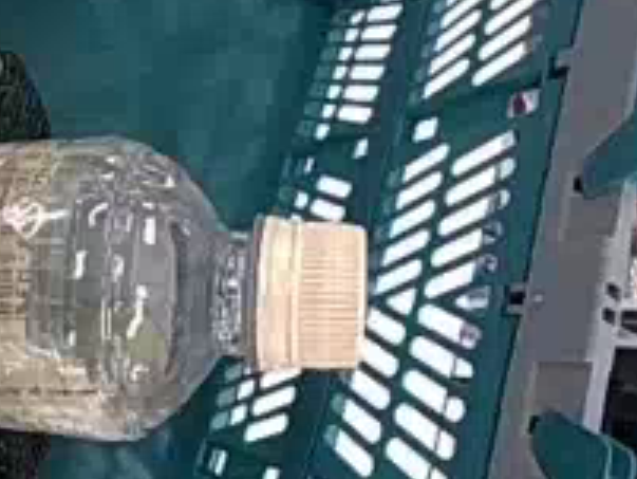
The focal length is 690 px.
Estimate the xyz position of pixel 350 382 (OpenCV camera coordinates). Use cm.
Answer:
(1.3, 6.1, 29.2)

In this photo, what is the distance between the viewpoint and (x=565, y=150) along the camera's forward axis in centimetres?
24.5

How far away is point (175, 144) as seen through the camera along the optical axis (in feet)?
1.279

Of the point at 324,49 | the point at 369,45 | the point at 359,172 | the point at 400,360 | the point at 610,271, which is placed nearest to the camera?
the point at 610,271

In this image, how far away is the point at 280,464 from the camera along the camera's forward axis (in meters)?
0.306

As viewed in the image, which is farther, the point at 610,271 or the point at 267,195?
the point at 267,195

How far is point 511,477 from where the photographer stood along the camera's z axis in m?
0.209

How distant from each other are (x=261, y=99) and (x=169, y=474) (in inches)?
8.88

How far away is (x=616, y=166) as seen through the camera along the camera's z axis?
0.227m

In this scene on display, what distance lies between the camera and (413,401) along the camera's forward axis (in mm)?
258

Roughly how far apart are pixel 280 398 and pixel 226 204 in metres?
0.129

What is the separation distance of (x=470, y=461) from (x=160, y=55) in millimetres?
278

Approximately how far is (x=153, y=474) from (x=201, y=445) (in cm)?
2.9

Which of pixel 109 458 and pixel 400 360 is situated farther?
pixel 109 458

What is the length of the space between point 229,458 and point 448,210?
0.168 meters

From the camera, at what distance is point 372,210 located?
32.6 centimetres

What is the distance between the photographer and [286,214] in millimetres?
403

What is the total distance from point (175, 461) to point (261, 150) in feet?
0.616

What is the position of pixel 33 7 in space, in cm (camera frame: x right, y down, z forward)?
(-14.5, -11.7, 35.1)

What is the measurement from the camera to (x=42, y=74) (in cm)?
35.0

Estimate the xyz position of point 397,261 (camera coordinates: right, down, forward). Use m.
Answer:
(0.034, 0.010, 0.297)

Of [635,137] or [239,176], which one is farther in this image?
[239,176]

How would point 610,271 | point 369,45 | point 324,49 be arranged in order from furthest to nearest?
point 324,49
point 369,45
point 610,271
